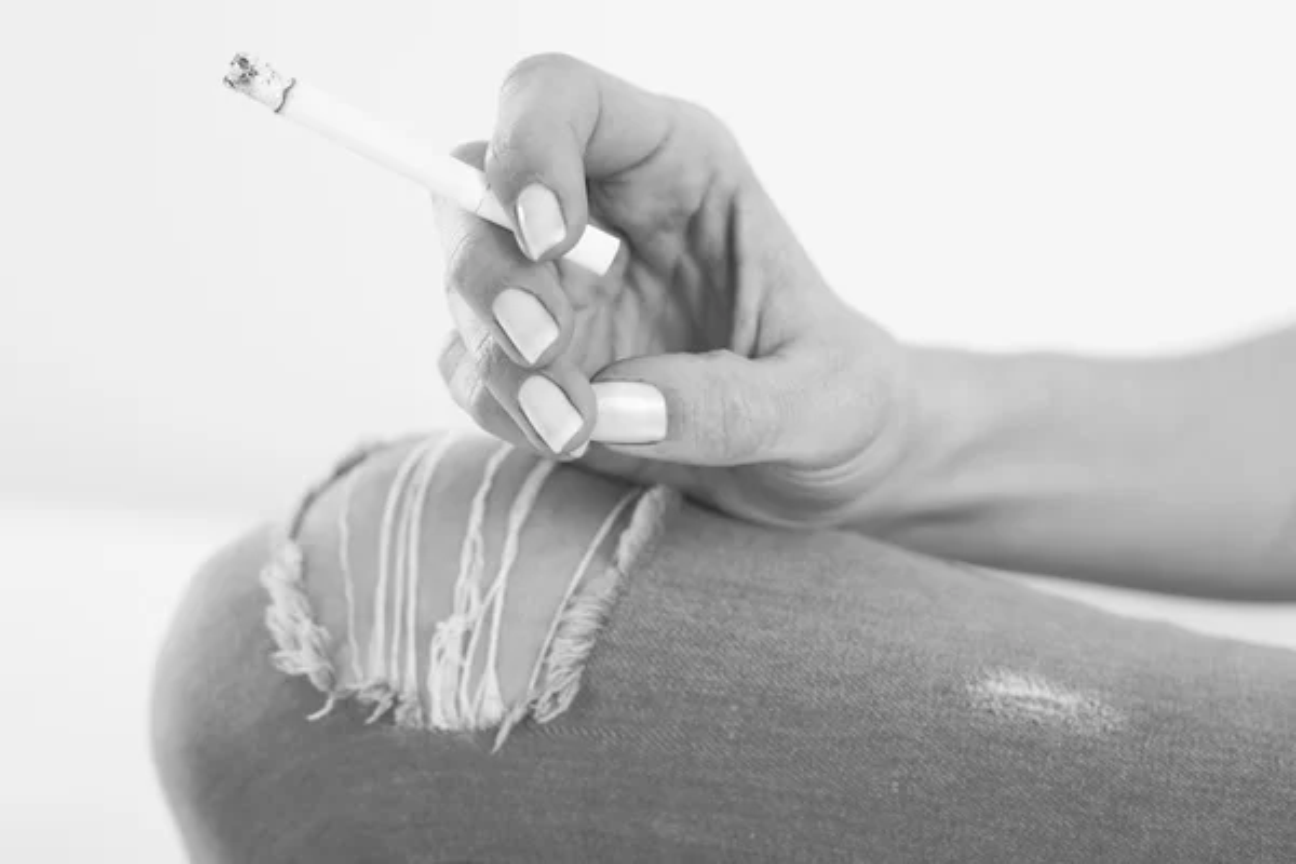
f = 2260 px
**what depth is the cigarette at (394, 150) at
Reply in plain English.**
I'd estimate 427 mm.

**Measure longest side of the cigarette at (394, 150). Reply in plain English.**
Approximately 80 mm.

